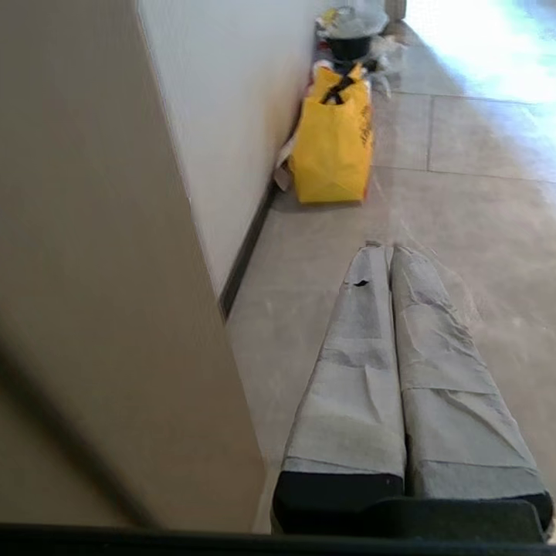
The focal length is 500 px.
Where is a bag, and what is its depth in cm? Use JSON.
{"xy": [333, 137], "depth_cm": 105.6}
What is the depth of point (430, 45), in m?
1.85
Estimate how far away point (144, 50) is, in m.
0.29
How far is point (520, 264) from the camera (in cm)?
106.8
